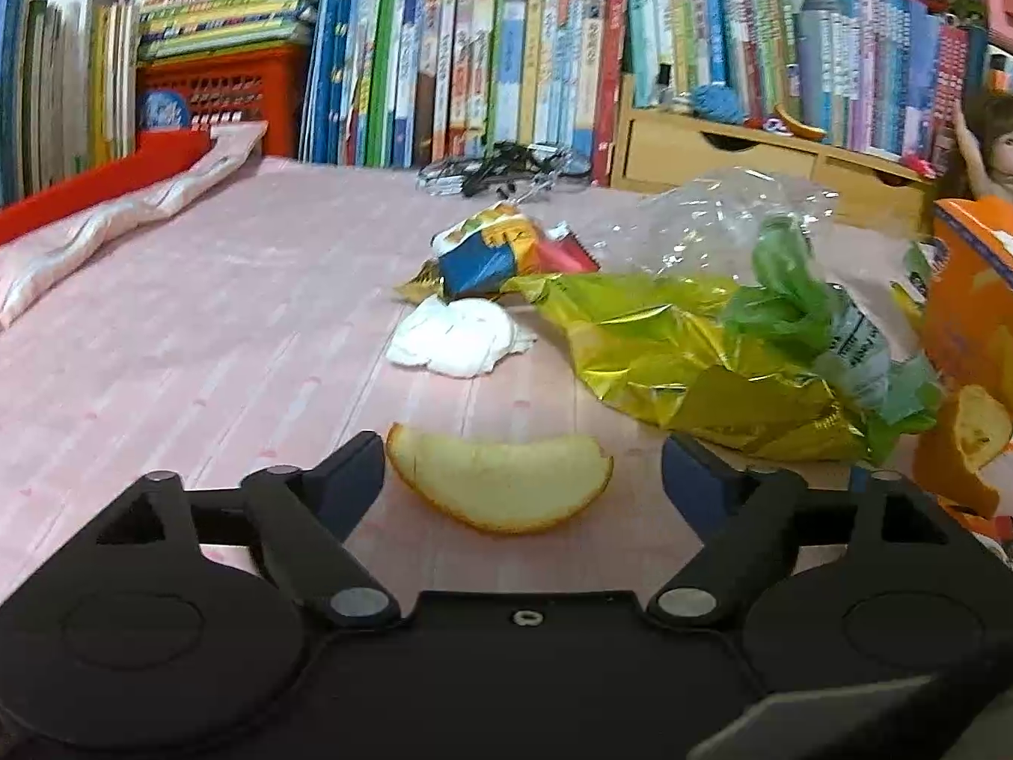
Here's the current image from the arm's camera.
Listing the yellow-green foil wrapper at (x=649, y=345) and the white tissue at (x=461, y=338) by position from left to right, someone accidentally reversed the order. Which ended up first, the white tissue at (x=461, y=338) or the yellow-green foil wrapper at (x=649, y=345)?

the yellow-green foil wrapper

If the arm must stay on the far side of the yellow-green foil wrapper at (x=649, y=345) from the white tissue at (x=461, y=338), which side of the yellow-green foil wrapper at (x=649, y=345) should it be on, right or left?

right

